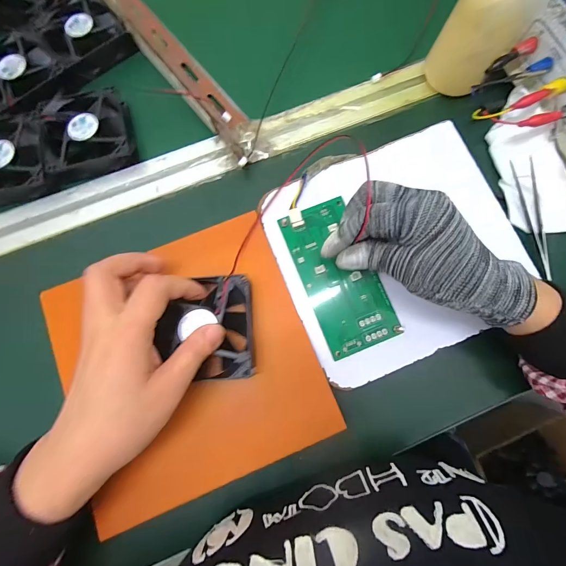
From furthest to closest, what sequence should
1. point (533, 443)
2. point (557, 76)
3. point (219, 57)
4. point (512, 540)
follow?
point (533, 443) → point (219, 57) → point (557, 76) → point (512, 540)

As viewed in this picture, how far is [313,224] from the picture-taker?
288 mm

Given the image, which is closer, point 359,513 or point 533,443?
point 359,513

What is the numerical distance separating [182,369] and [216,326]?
0.04 meters

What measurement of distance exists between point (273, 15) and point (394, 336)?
51.7cm

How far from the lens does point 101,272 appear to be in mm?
222

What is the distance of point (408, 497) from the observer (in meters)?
0.20

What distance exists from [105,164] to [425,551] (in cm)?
38.9

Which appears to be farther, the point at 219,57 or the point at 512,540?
the point at 219,57

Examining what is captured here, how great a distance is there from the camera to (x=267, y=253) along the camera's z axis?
0.29 metres

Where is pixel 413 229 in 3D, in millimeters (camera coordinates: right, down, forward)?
(88, -36, 210)

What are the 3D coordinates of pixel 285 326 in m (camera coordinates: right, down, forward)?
(0.002, 0.037, 0.276)

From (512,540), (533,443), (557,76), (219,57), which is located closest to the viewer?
(512,540)

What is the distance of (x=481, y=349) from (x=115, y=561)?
37.5 centimetres

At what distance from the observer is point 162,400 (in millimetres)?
206

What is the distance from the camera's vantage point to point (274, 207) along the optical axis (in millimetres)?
292

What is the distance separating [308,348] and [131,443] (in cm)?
14.2

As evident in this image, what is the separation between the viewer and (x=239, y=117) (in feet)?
1.07

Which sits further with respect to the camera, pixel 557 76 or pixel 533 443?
pixel 533 443

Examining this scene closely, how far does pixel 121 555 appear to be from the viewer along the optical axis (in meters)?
0.27

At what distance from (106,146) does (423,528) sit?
0.40m

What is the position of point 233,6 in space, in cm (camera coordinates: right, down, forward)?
(-7.4, -41.1, 45.6)

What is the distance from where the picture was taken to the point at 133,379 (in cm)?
19.6
